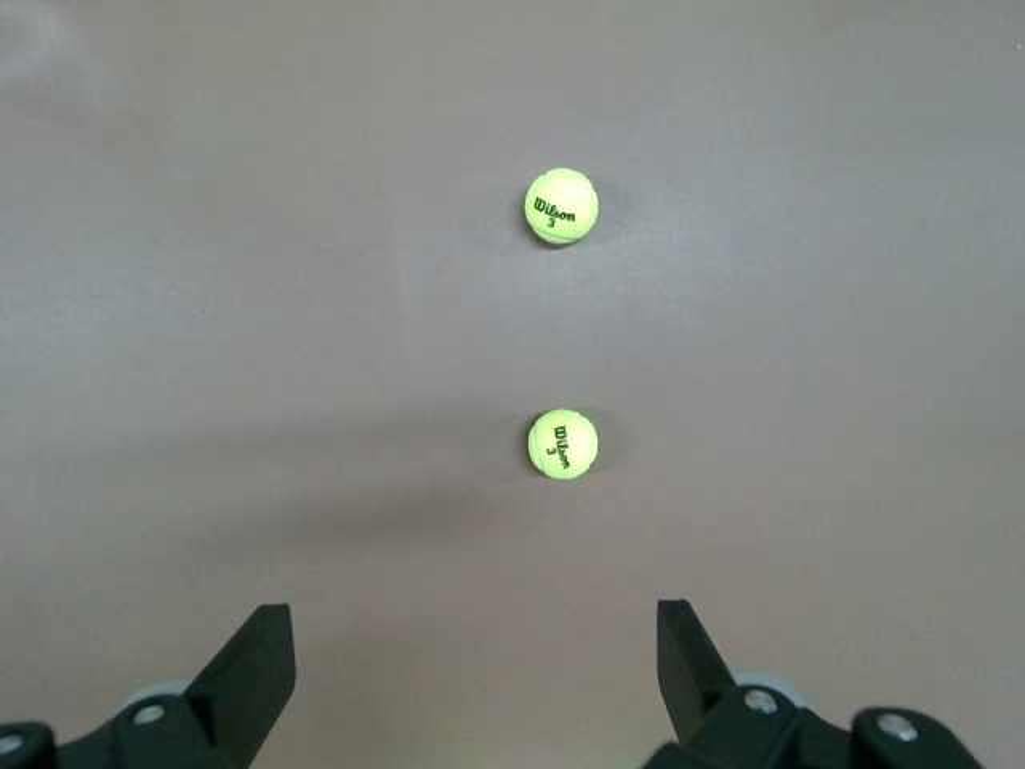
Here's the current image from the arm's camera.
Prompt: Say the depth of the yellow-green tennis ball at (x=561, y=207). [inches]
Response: 22.4 in

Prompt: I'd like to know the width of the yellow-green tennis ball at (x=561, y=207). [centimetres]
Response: 6.6 cm

